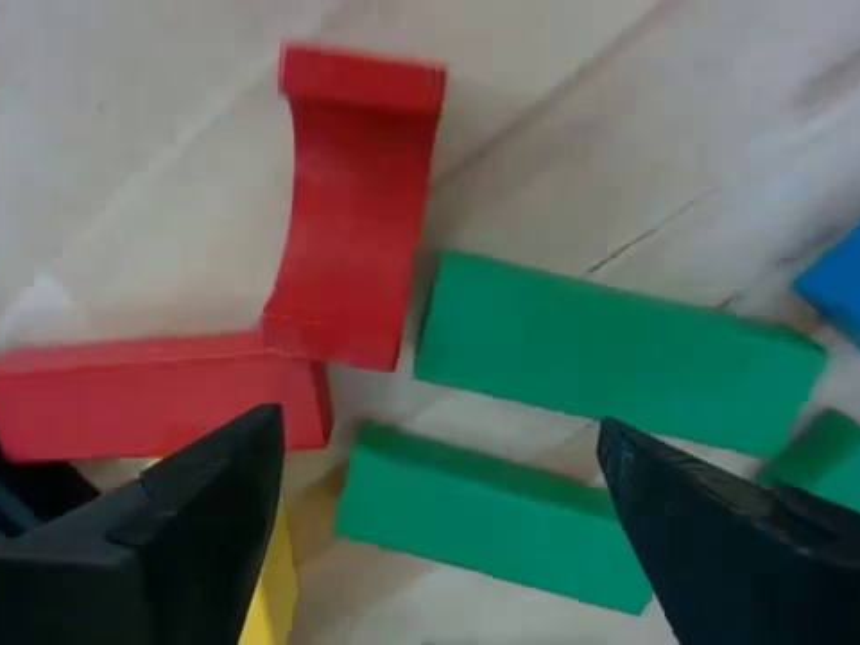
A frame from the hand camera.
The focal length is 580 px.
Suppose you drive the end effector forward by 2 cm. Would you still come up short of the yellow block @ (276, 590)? yes
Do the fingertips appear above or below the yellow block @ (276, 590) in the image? above
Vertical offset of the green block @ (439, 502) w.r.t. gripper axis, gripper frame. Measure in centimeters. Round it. 4 cm down
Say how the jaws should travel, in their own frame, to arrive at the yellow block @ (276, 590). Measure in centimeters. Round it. 4 cm left, 7 cm down, 3 cm forward
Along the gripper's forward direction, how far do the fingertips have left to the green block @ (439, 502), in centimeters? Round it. 4 cm
